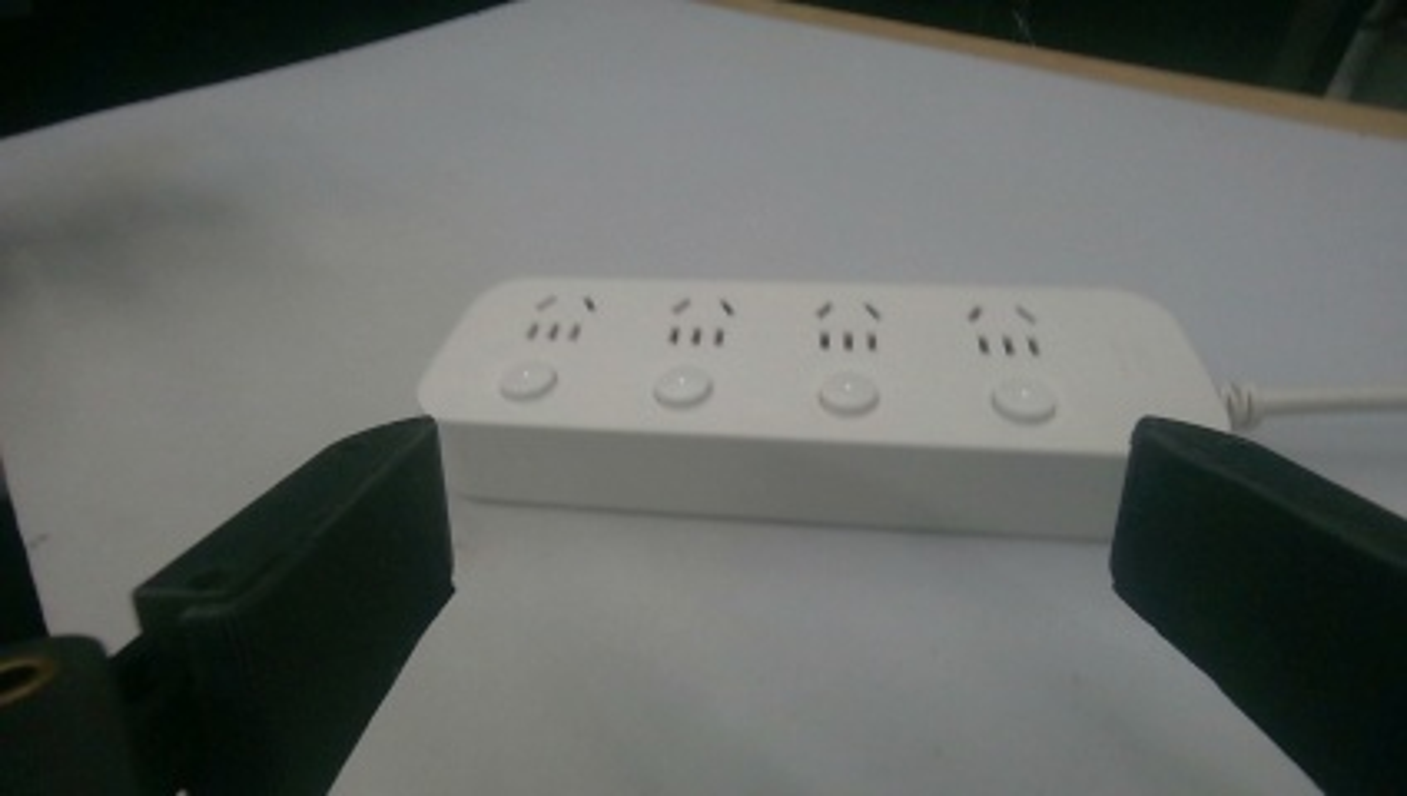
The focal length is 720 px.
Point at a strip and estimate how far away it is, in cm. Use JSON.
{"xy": [814, 406], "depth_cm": 18.0}
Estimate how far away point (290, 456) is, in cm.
22.1
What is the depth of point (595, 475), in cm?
18.8
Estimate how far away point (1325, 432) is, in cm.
20.3
